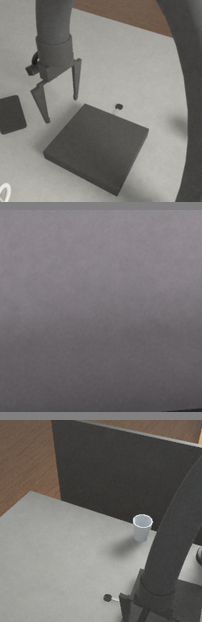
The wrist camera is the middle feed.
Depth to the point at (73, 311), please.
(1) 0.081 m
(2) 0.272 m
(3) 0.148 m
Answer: 3
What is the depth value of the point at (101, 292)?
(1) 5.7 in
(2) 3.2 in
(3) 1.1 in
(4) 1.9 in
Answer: 1
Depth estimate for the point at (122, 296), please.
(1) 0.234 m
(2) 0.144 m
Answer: 2
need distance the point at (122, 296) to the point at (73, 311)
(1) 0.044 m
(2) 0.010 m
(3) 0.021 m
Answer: 3
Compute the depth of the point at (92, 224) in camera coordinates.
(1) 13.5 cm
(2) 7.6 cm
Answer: 1
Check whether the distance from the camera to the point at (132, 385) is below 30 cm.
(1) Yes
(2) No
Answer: 1
